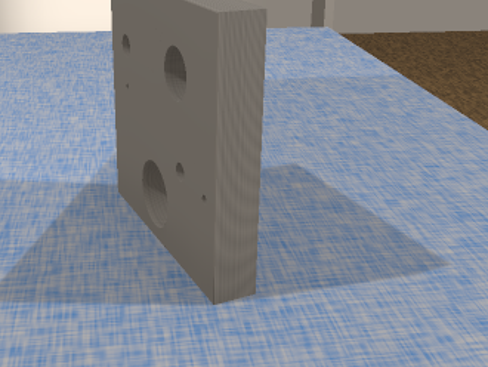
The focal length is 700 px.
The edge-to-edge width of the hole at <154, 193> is 0.042 m.
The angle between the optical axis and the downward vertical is 66°.
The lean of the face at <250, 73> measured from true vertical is 0°.
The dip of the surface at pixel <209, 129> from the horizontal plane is 90°.
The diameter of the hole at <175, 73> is 0.030 m.
